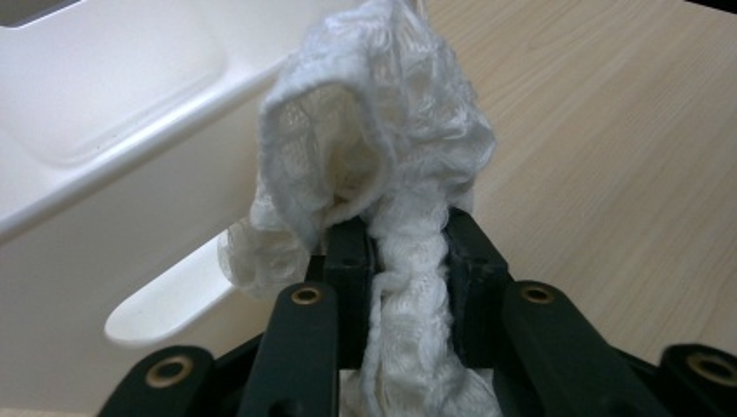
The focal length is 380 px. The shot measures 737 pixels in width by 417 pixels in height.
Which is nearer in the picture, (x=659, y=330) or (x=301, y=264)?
(x=301, y=264)

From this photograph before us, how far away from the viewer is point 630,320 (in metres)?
0.18

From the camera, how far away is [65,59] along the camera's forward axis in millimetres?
246

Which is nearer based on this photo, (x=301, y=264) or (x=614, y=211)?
(x=301, y=264)

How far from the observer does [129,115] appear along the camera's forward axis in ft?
0.91

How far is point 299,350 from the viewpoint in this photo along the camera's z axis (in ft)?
0.19

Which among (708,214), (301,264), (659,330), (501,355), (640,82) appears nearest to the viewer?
(501,355)

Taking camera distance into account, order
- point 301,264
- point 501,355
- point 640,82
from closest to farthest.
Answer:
point 501,355 → point 301,264 → point 640,82

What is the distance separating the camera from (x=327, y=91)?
7.9 centimetres

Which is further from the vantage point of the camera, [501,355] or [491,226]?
[491,226]

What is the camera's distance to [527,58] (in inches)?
11.83

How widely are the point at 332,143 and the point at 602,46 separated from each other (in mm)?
311

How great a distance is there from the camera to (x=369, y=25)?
8.3 cm

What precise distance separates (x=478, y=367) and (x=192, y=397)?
56mm

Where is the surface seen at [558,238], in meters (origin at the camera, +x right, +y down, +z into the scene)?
(0.107, 0.017, 0.211)

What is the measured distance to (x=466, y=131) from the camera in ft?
0.30

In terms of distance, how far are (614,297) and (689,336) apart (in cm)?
3.3

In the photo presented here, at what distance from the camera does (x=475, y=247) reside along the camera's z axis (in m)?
0.08

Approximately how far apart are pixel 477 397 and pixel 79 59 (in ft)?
1.01

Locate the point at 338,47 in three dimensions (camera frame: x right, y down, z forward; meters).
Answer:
(-0.007, -0.035, 0.081)

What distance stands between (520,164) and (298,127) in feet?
0.64

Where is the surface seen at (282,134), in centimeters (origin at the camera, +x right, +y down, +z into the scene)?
(-1.9, -1.7, 8.4)
